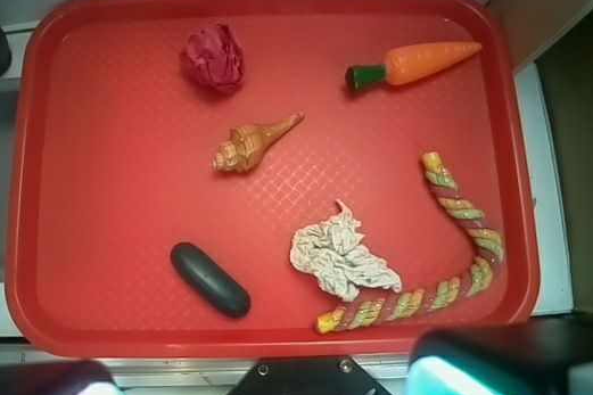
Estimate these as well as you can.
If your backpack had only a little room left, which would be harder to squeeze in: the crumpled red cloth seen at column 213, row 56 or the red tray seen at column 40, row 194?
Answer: the red tray
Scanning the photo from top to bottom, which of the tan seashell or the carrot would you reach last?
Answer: the tan seashell
